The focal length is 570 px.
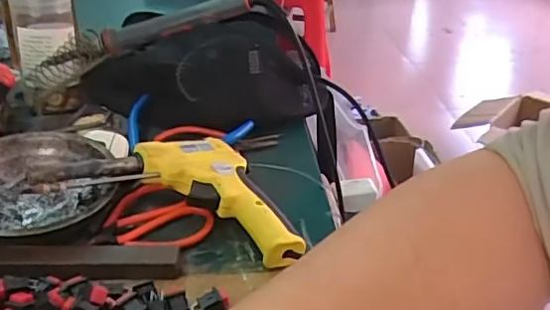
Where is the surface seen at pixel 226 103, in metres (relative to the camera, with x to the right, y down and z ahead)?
(-0.048, -0.051, 0.564)

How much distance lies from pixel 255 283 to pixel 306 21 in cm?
210.5

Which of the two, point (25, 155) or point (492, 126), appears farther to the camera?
point (492, 126)

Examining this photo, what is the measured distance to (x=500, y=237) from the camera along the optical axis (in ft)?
0.928

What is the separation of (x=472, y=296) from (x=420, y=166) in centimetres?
83.3

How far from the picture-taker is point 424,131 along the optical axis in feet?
7.494

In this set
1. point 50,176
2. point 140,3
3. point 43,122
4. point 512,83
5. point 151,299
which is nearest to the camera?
point 151,299

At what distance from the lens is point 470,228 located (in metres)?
0.279

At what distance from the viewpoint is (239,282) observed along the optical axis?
39.4 cm

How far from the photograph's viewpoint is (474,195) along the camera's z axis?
287 mm

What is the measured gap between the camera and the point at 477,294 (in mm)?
278

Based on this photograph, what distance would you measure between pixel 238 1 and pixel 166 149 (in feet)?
0.455

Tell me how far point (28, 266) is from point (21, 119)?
259mm

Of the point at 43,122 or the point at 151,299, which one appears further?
the point at 43,122

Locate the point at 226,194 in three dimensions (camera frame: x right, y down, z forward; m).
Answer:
(-0.037, 0.030, 0.437)

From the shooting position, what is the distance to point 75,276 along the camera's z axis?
0.378 metres

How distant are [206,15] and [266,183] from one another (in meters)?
0.155

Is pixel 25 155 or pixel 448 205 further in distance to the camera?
pixel 25 155

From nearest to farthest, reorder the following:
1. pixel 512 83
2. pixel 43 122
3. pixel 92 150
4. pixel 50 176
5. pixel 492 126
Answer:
pixel 50 176, pixel 92 150, pixel 43 122, pixel 492 126, pixel 512 83

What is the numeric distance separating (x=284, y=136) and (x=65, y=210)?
0.727 ft

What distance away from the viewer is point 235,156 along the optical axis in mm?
482

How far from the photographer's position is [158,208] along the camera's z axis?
0.463 metres

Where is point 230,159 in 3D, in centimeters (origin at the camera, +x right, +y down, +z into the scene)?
(-3.7, 0.4, 47.6)
